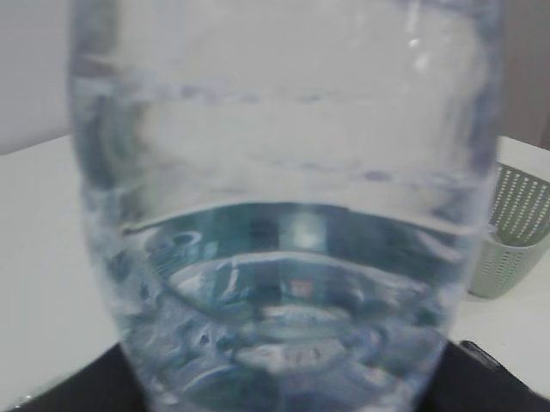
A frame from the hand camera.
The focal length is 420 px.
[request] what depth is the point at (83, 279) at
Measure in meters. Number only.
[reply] 0.531
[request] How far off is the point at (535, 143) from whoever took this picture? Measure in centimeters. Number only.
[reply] 172.7
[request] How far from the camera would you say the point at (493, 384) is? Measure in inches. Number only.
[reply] 2.6
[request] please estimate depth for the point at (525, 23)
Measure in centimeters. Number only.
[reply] 152.6
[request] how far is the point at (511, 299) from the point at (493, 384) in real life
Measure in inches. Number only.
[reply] 18.8
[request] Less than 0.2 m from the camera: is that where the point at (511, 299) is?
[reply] No
